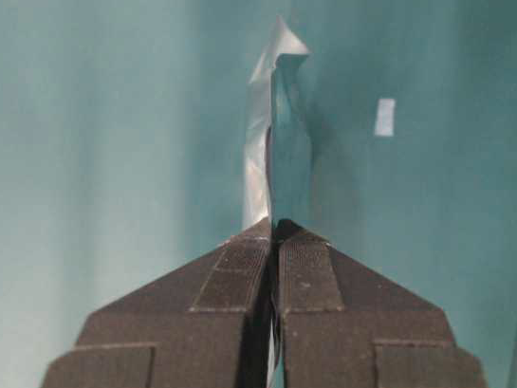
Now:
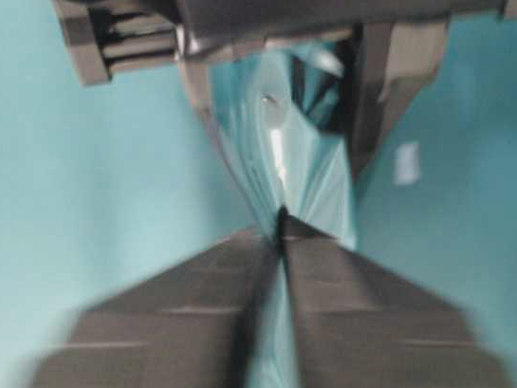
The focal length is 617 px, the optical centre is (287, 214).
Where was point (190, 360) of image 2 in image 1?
on the gripper
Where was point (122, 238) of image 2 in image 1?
[104, 179]
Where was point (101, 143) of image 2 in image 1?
[95, 85]
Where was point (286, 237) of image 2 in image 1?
on the gripper
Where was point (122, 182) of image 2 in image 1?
[110, 124]
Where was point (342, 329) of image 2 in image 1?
on the gripper
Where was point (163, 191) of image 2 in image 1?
[148, 137]
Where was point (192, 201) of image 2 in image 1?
[174, 151]
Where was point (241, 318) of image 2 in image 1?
on the gripper
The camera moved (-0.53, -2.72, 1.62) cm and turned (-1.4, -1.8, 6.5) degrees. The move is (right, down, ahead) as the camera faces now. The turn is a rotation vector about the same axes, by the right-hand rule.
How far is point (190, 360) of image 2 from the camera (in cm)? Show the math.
In image 1: it moves with the camera, so can't triangulate
Estimated depth ≈ 8.0 cm
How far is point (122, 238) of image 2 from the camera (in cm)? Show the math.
In image 1: (104, 179)
Lens distortion: small
With the camera's turn undone = (104, 179) rotated by (1.4, 1.8, -6.5) degrees = (121, 184)
Disparity in y = 184 - 238 = -54 px
Pixels from centre = 184 - 214 = -30 px
Depth = (focal length × move down - pixels from centre × move ahead) / disparity = (617 × (-2.72) - (-30) × 1.62) / (-54) = (-1678.24 - (-48.6)) / (-54) = -1629.64 / (-54) = 30.2 cm
